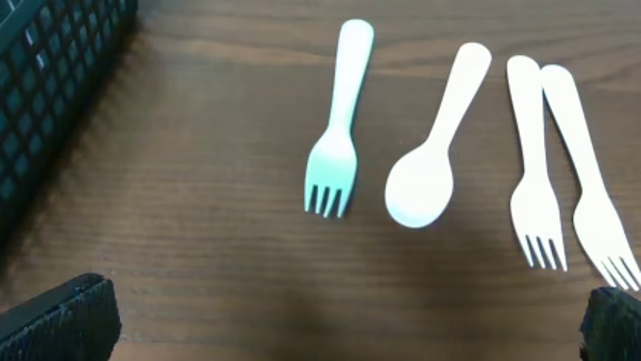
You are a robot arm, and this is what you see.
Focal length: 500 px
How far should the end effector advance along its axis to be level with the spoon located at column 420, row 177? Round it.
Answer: 16 cm forward.
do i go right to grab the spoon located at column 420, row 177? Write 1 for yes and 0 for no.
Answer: 1
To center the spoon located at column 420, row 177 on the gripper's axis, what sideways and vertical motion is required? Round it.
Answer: 4 cm right, 6 cm down.
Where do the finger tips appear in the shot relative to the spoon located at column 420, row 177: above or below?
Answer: Below.
